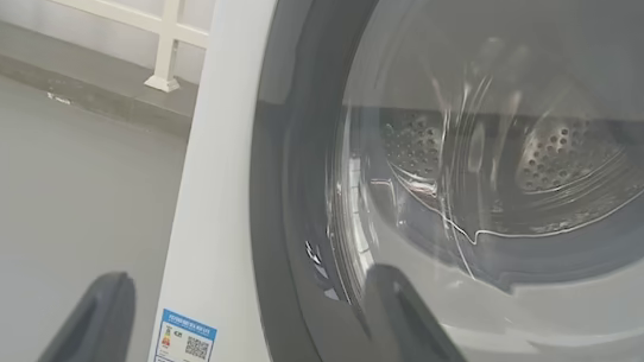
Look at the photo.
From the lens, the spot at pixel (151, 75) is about 156.8 cm away.
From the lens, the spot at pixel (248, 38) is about 51.7 cm away.
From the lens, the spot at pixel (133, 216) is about 104.9 cm away.
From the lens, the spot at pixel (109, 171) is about 118.1 cm away.
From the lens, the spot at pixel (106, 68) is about 153.6 cm away.
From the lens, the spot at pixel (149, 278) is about 89.7 cm away.
